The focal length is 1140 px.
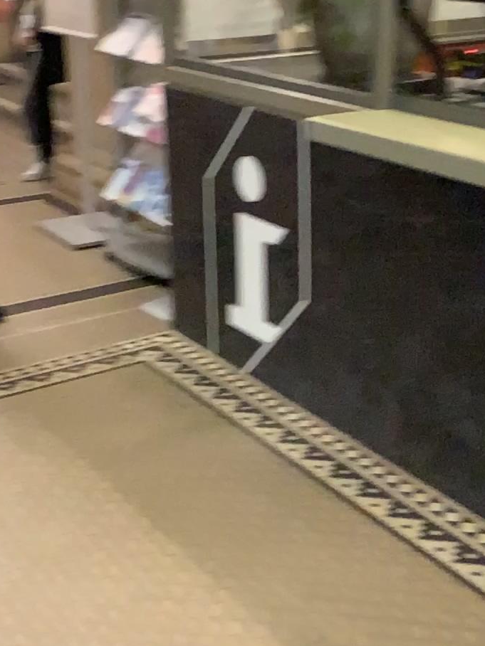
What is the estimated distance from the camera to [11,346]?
4.12 m

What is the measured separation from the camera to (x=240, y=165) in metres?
3.62

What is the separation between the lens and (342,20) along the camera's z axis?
10.8 ft

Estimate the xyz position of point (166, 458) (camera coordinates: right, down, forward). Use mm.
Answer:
(-217, 385, 3287)

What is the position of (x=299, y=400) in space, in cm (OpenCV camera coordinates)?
(18, 24, 354)

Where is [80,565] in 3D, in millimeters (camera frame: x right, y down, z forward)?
(-383, 574, 2767)

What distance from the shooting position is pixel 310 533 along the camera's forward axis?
2881 mm

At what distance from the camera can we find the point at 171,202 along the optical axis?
3.97 meters

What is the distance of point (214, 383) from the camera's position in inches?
148

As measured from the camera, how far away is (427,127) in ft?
8.56

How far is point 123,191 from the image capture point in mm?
4943

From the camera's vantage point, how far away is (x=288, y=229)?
3.49 m
